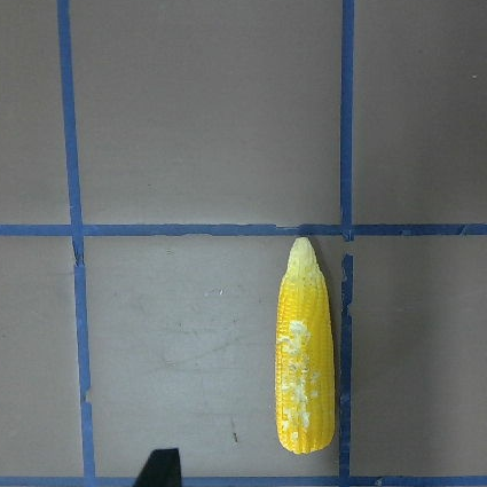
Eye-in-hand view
Is the corn at (303, 370) at a distance of less than 40cm from the tips of the gripper fingers?
A: Yes B: No
Answer: A
